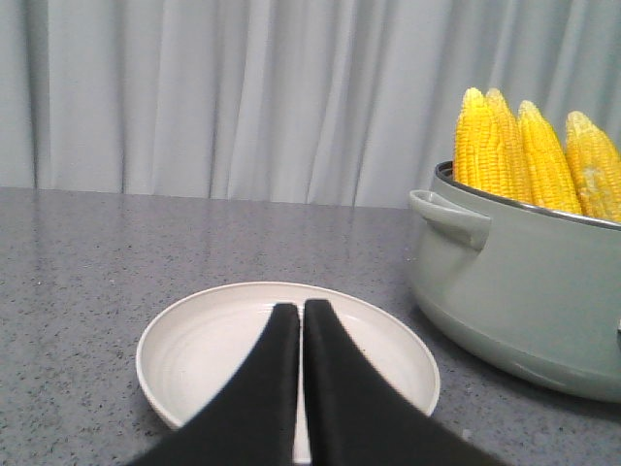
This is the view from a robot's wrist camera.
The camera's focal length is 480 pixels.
Question: For the white plate at 192,347 to reach the corn, which vertical direction in the image does it need to move?
[A] down
[B] up
Answer: B

Question: To reach the corn, which way would the white plate at 192,347 need to slide across the image, right or left?
[A] left
[B] right
Answer: B

Question: If the camera-carrying gripper advances 8 centimetres, do the fingertips stop short of the point even with the white plate at 192,347?
[A] No
[B] Yes
Answer: B

